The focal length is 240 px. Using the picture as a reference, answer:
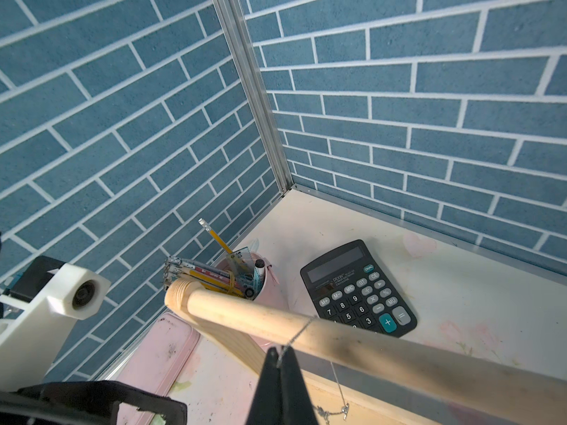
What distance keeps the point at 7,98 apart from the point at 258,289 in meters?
0.376

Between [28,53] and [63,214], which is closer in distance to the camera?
[28,53]

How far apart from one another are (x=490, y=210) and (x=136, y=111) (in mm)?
556

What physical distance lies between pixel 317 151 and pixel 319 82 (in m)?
0.137

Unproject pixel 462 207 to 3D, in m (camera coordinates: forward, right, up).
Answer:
(0.386, 0.280, 0.008)

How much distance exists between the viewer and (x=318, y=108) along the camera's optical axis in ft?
1.485

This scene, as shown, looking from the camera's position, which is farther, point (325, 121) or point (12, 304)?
point (325, 121)

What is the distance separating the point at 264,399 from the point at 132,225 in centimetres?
44.5

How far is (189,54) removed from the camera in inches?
16.09

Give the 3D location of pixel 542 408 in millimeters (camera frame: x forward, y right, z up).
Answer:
(87, 93, -66)

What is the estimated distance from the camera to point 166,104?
404 mm

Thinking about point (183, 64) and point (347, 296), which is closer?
point (347, 296)

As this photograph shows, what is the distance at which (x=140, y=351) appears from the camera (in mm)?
387

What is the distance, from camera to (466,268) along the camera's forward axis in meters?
0.374

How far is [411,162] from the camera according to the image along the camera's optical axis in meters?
0.396

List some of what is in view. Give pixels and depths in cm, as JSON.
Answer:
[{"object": "pink pencil cup", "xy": [266, 292], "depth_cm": 31.6}]

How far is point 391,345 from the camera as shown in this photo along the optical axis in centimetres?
11.2

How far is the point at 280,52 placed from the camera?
1.414 feet
